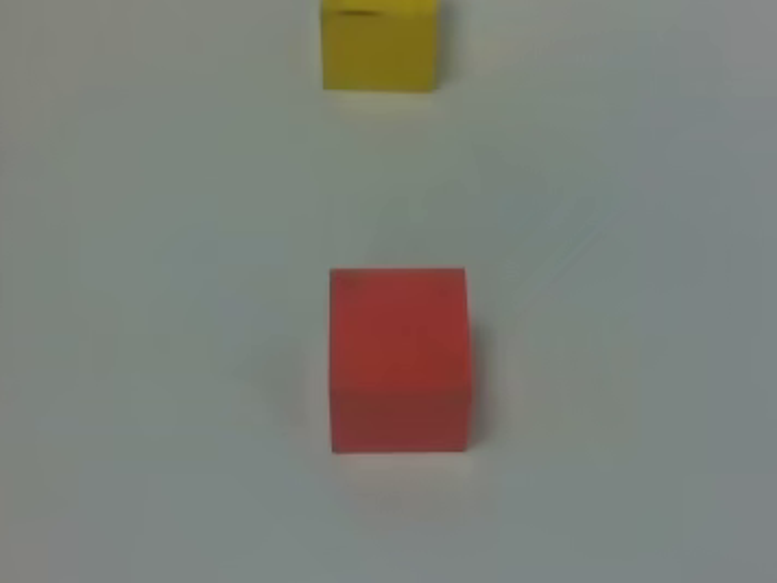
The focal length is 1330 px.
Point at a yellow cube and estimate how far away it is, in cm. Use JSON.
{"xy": [380, 16], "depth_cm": 44.9}
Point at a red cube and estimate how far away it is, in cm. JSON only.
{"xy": [398, 322], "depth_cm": 37.4}
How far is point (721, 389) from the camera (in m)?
0.409
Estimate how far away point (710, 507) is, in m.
0.385
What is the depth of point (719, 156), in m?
0.465
